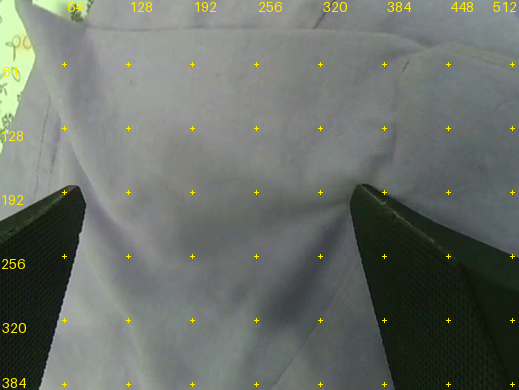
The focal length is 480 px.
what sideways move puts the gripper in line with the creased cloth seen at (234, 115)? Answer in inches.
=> Right by 0.2 in.
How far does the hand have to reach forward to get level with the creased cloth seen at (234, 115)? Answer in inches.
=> About 1.2 in.
